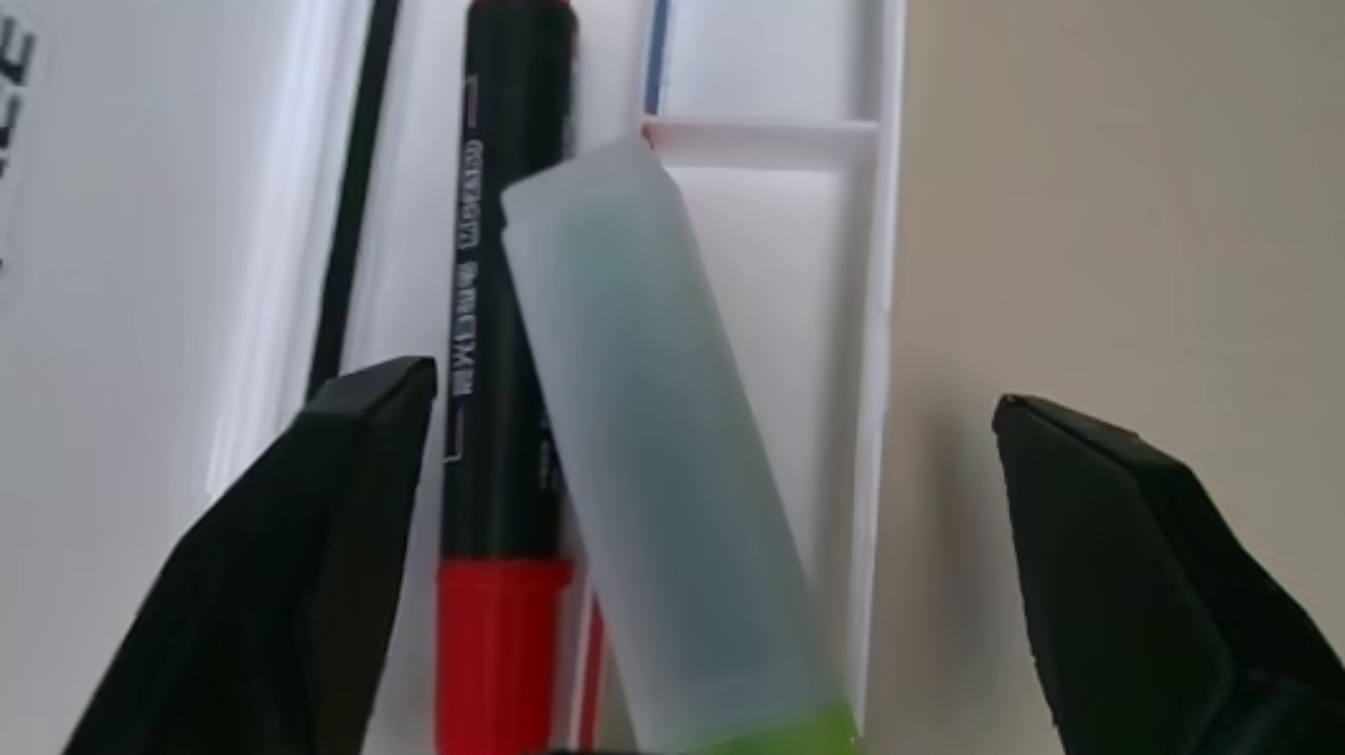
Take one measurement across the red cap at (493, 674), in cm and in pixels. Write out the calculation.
True size ≈ 1.6 cm
Edges: (439, 674), (553, 676)
Apparent size = √((553 - 439)² + (676 - 674)²) = 114 px
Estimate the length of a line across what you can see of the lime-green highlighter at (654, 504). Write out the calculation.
True size ≈ 2.6 cm
Edges: (581, 528), (768, 468)
Apparent size = √((768 - 581)² + (528 - 468)²) = 196 px
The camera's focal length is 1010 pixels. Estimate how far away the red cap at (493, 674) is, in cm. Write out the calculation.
Distance = focal length × true size / apparent size = 1010 × 1.6 / 114 = 14.2 cm
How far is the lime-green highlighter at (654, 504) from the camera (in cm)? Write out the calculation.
Distance = focal length × true size / apparent size = 1010 × 2.6 / 196 = 13.4 cm
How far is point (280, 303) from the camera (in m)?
0.155
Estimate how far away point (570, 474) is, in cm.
13.8
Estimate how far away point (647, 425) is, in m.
0.134
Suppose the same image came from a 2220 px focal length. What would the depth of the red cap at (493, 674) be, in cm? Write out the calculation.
Distance = focal length × true size / apparent size = 2220 × 1.6 / 114 = 31.2 cm
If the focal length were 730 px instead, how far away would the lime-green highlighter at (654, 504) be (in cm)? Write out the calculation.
Distance = focal length × true size / apparent size = 730 × 2.6 / 196 = 9.7 cm
